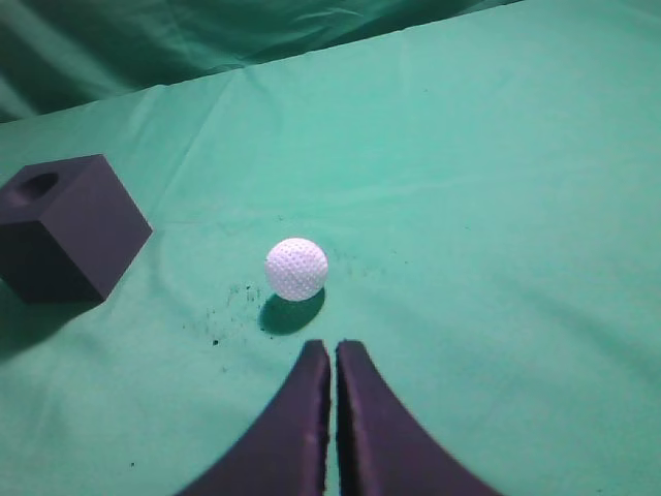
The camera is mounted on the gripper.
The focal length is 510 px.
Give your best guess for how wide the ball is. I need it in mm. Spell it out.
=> thirty-seven millimetres
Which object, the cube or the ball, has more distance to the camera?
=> the cube
